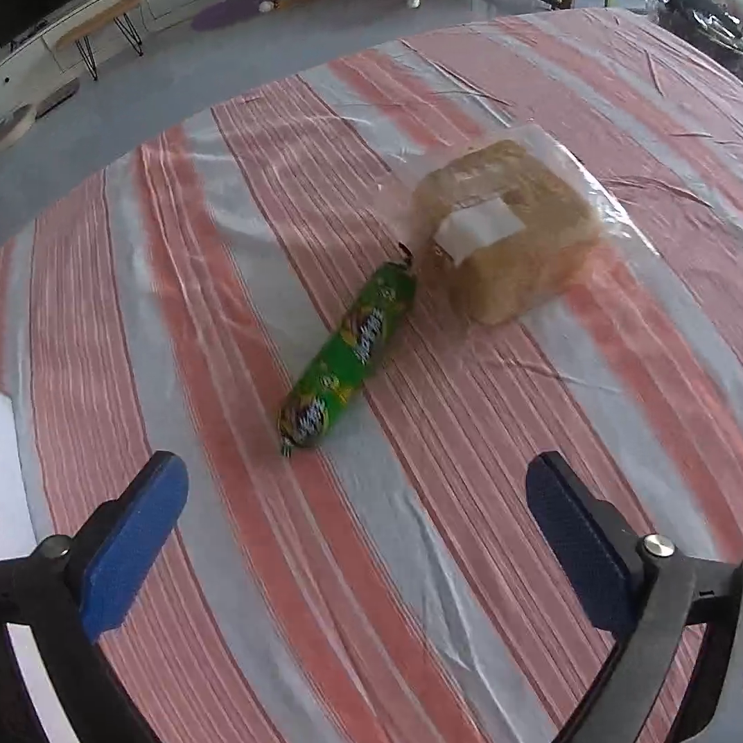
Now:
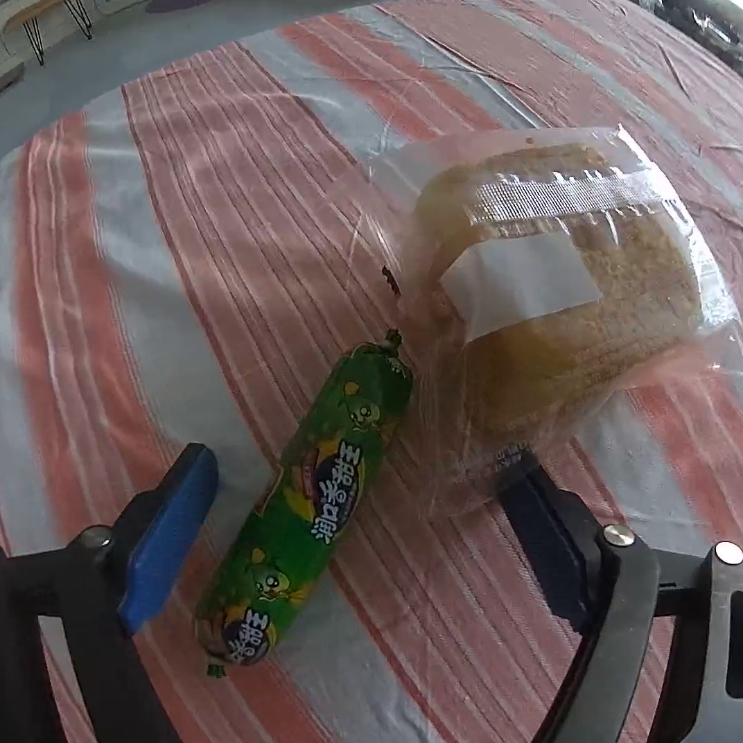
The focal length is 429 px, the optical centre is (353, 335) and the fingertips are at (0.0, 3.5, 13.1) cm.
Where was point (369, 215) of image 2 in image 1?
[391, 196]
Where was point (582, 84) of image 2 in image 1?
[558, 94]
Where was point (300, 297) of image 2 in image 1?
[350, 243]
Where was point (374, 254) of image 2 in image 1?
[394, 218]
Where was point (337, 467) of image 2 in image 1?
[371, 320]
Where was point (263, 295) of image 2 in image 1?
[327, 243]
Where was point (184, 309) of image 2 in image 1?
[277, 253]
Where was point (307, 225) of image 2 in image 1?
[353, 202]
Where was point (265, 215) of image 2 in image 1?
[326, 196]
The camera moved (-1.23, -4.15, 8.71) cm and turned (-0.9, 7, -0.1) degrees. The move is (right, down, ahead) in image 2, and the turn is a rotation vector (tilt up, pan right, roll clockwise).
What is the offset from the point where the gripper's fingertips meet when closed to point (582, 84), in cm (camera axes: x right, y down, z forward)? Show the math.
Match in image 1: (558, 94)
Lens distortion: large, but it has little effect on this depth
Without the rotation = (558, 94) rotated by (0.9, -7, 0.1) degrees = (499, 97)
Shift in x = 499 − 582 = -83 px
Pixels from centre = 499 − 353 = 146 px
Depth = (focal length × move right − pixels from centre × move ahead) ÷ shift = (429 × (-1.23) − 146 × 8.71) ÷ (-83) = (-527.67 − 1271.66) ÷ (-83) = -1799.33 ÷ (-83) = 21.7 cm
Right of the camera ≈ 15.1 cm
Down from the camera ≈ -16.5 cm
From the fingertips = (right, down, depth) − fingertips = (15.1, -16.5, 21.7) − (0.0, 3.5, 13.1) = (15.1, -20.0, 8.6) cm
Between the fingers? no
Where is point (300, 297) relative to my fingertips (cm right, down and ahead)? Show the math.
Match in image 1: (350, 243)
Lens distortion: small
Without the rotation = (350, 243) rotated by (0.9, -7, 0.1) degrees = (297, 235)
Shift in y = 235 − 297 = -62 px
Pixels from centre = 235 − 335 = -100 px
Depth = (focal length × move down − pixels from centre × move ahead) ÷ shift = (429 × (-4.15) − (-100) × 8.71) ÷ (-62) = (-1780.35 − (-871)) ÷ (-62) = -909.35 ÷ (-62) = 14.7 cm
Right of the camera = (x − centre x) × depth ÷ focal length = (300 − 353) × 14.7 ÷ 429 = -1.8 cm
Down from the camera = (y − centre y) × depth ÷ focal length = (297 − 335) × 14.7 ÷ 429 = -1.3 cm
From the fingertips = (right, down, depth) − fingertips = (-1.8, -1.3, 14.7) − (0.0, 3.5, 13.1) = (-1.8, -4.8, 1.6) cm
Between the fingers? no
